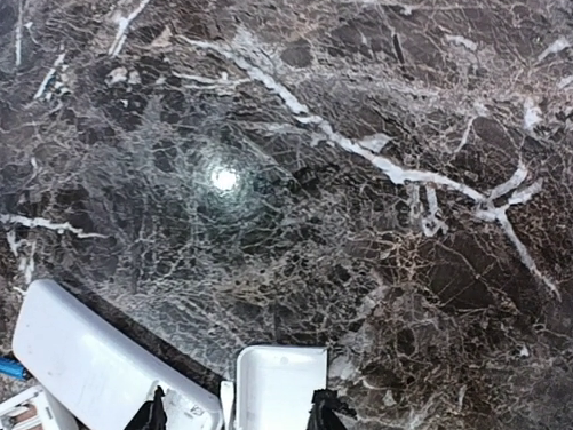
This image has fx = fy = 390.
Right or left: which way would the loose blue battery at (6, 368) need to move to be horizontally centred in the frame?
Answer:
right
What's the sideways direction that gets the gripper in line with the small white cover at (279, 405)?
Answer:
right
